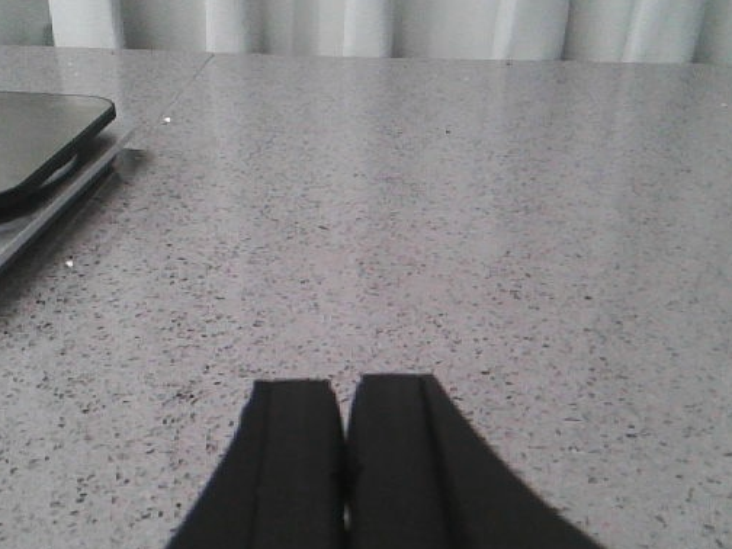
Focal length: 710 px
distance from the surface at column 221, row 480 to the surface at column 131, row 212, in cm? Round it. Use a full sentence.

The distance from the surface at column 221, row 480 to the surface at column 131, row 212 is 30 cm.

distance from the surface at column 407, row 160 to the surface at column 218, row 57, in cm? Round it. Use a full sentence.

The distance from the surface at column 407, row 160 to the surface at column 218, row 57 is 29 cm.

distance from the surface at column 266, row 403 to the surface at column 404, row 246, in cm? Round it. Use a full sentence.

The distance from the surface at column 266, row 403 to the surface at column 404, row 246 is 24 cm.

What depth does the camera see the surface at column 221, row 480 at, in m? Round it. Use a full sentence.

The surface at column 221, row 480 has a depth from the camera of 0.08 m.

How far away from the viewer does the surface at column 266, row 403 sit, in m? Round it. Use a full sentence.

The surface at column 266, row 403 appears at a camera distance of 0.10 m.

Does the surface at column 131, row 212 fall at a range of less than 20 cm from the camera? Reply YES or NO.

NO

